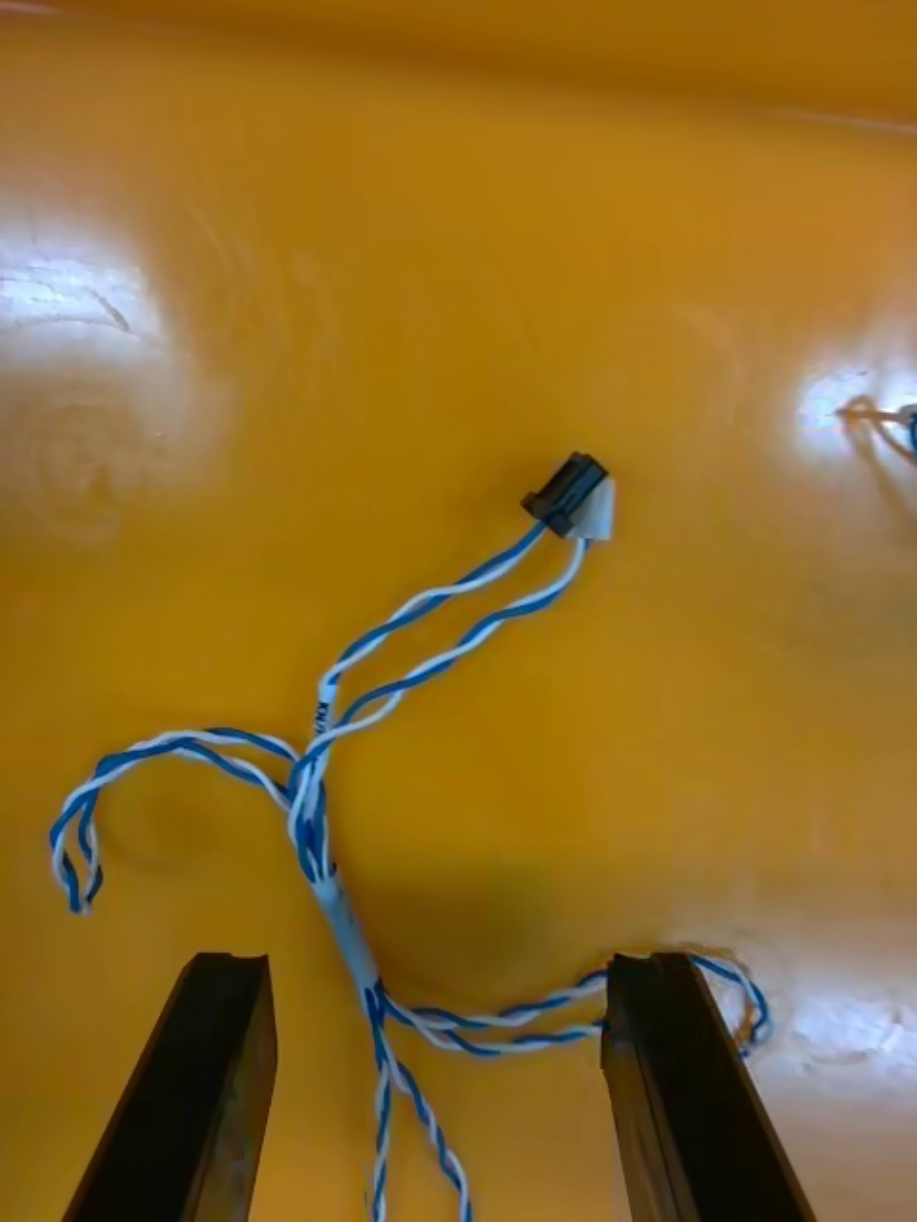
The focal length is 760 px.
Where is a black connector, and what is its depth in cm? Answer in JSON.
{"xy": [558, 503], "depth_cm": 9.9}
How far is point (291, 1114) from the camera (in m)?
0.132
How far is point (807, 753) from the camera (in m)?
0.115
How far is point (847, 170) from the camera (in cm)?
9.7
